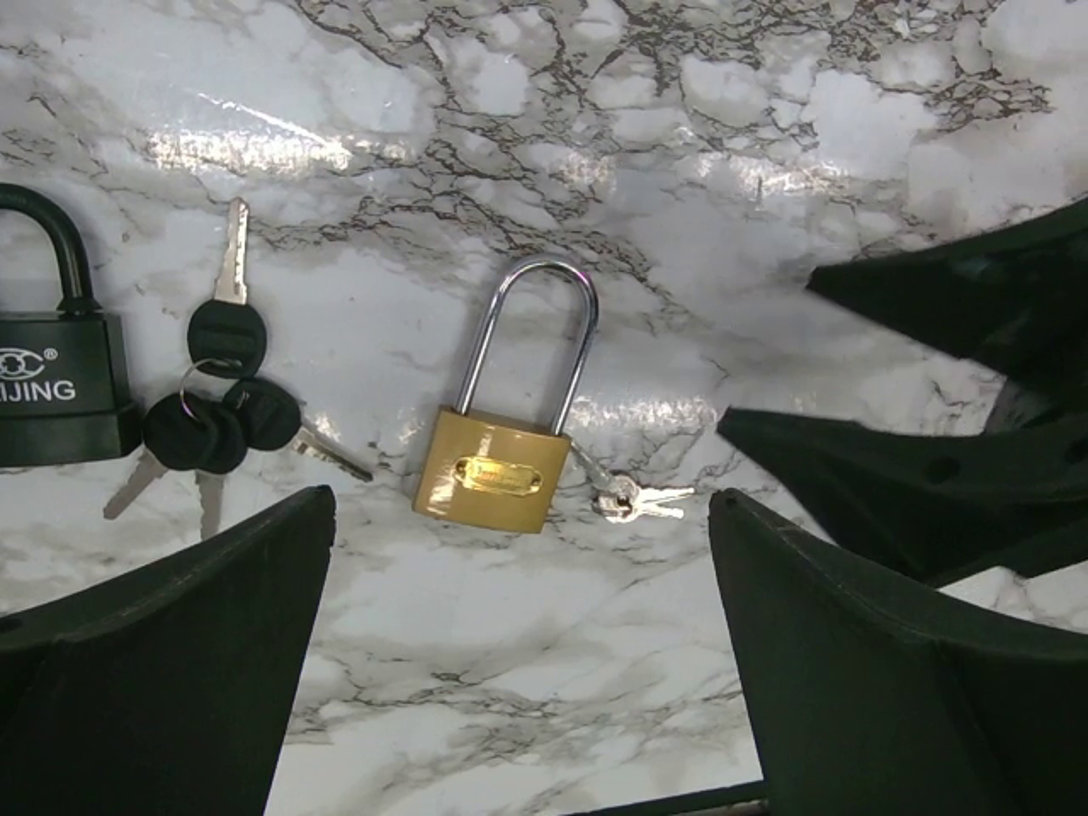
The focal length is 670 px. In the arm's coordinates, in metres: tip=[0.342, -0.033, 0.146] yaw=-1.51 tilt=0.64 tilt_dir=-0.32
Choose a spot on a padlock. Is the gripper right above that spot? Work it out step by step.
Padlock: pixel (493, 468)
Going straight down, the gripper lands at: (446, 375)
Offset right in the picture ≈ 0.016 m
Offset up in the picture ≈ -0.036 m
Picture right, in the arm's axes = (cos(yaw), sin(yaw)) = (cos(-1.51), sin(-1.51)) = (0.061, -0.998)
Picture up, in the arm's axes = (-sin(yaw), cos(yaw)) = (0.998, 0.061)
Move = offset right × picture right + offset up × picture up = 0.016 × (0.061, -0.998) + (-0.036) × (0.998, 0.061) = (-0.035, -0.018) m
Target = tip + move = (0.342, -0.033) + (-0.035, -0.018) = (0.307, -0.051) m
Length of the move = √((-0.035)² + (-0.018)²) = 0.039 m
Lined up (within 0.02 m)? 0.039 ≥ 0.02, so no
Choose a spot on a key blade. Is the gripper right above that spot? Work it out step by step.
Key blade: pixel (148, 468)
Going straight down, the gripper lands at: (446, 375)
Offset right in the picture ≈ -0.114 m
Offset up in the picture ≈ -0.028 m
Picture right, in the arm's axes = (cos(yaw), sin(yaw)) = (cos(-1.51), sin(-1.51)) = (0.061, -0.998)
Picture up, in the arm's axes = (-sin(yaw), cos(yaw)) = (0.998, 0.061)
Move = offset right × picture right + offset up × picture up = -0.114 × (0.061, -0.998) + (-0.028) × (0.998, 0.061) = (-0.035, 0.112) m
Target = tip + move = (0.342, -0.033) + (-0.035, 0.112) = (0.307, 0.079) m
Length of the move = √((-0.035)² + 0.112²) = 0.117 m
Lined up (within 0.02 m)? 0.117 ≥ 0.02, so no
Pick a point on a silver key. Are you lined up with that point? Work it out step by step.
Silver key: pixel (232, 289)
Going straight down, the gripper lands at: (446, 375)
Offset right in the picture ≈ -0.076 m
Offset up in the picture ≈ 0.038 m
Picture right, in the arm's axes = (cos(yaw), sin(yaw)) = (cos(-1.51), sin(-1.51)) = (0.061, -0.998)
Picture up, in the arm's axes = (-sin(yaw), cos(yaw)) = (0.998, 0.061)
Move = offset right × picture right + offset up × picture up = -0.076 × (0.061, -0.998) + 0.038 × (0.998, 0.061) = (0.033, 0.078) m
Target = tip + move = (0.342, -0.033) + (0.033, 0.078) = (0.375, 0.045) m
Length of the move = √(0.033² + 0.078²) = 0.085 m
Lined up (within 0.02 m)? 0.085 ≥ 0.02, so no
